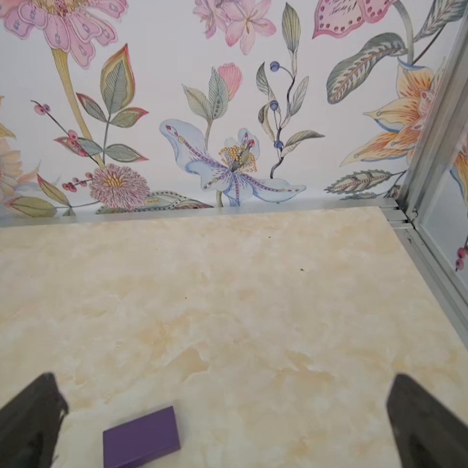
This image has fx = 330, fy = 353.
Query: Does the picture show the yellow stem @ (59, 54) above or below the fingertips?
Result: above
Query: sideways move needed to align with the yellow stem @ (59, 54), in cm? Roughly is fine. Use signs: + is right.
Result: -20
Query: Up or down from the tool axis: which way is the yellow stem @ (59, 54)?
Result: up
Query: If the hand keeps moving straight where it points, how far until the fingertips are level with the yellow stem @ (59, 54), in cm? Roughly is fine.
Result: 36
